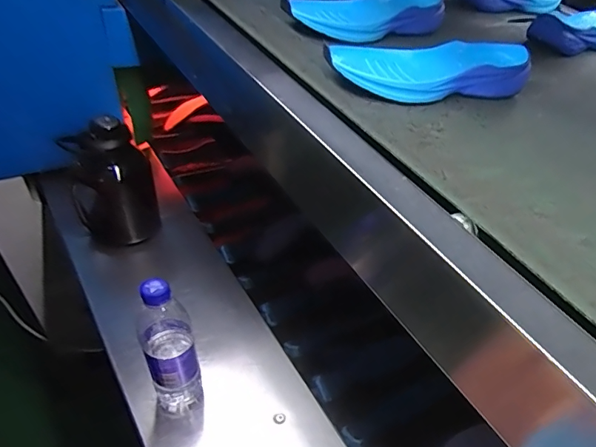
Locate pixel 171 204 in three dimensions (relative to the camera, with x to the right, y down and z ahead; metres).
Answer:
(-0.288, -0.037, 1.109)

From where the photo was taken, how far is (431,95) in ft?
1.680

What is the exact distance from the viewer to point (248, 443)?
612mm

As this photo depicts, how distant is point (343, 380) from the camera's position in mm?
735

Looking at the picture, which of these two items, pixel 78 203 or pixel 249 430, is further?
pixel 78 203

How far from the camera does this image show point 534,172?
41.8 cm

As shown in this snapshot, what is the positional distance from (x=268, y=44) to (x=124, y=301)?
50.0 cm

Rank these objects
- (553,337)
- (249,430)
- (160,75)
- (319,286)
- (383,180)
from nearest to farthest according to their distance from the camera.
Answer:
(553,337) < (383,180) < (249,430) < (319,286) < (160,75)

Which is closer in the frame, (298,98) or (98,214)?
(298,98)

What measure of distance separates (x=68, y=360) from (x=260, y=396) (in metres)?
1.502

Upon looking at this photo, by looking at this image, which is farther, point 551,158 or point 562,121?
point 562,121

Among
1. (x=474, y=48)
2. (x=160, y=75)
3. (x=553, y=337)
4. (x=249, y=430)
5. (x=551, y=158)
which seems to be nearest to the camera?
(x=553, y=337)

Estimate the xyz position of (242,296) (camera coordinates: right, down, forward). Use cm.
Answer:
(-9.7, 13.5, 82.1)

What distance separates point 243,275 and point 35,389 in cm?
143.6

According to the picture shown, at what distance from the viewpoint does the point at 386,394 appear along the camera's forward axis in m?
0.712

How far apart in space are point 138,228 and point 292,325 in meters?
0.343

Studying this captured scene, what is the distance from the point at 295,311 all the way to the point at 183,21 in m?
0.485

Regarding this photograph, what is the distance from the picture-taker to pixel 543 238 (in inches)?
13.48

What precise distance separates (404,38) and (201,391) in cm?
60.6

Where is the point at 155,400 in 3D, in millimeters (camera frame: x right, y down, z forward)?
(-203, 256, 650)

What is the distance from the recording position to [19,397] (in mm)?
1869

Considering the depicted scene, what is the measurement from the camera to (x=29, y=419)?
1.880 metres

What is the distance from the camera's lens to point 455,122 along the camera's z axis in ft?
1.611
